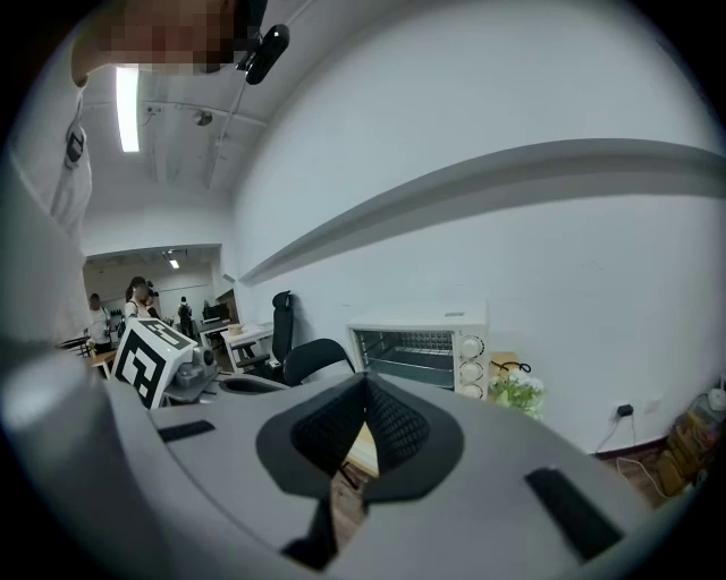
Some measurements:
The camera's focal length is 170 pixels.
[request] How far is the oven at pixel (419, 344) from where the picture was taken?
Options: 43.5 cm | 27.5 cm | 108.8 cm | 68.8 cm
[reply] 68.8 cm
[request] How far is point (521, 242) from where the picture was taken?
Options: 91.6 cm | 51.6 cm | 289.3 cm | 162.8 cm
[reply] 51.6 cm
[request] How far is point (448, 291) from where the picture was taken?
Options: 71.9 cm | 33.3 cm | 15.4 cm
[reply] 71.9 cm
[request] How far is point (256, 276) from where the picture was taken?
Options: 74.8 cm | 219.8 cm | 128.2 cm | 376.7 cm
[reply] 219.8 cm
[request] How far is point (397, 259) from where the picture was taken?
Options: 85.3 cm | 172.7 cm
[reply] 85.3 cm
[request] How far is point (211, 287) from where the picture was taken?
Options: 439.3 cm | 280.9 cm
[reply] 439.3 cm
